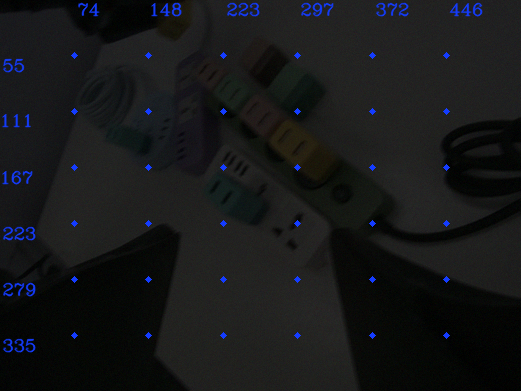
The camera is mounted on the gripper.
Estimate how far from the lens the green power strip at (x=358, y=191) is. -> about 252 millimetres
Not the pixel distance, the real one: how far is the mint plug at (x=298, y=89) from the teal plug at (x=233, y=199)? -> about 130 millimetres
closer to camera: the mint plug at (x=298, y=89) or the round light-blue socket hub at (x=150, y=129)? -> the mint plug
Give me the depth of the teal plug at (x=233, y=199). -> about 262 millimetres
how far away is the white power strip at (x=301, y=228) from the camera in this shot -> about 271 millimetres
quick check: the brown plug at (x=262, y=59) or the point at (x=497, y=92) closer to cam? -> the point at (x=497, y=92)
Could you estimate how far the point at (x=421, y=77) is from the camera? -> about 270 millimetres
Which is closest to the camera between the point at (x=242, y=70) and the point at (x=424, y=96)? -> the point at (x=424, y=96)
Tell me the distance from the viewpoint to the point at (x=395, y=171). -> about 266 millimetres
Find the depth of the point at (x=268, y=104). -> about 263 millimetres
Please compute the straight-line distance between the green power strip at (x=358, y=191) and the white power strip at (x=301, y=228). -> about 56 millimetres
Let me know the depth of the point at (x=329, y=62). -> about 328 millimetres
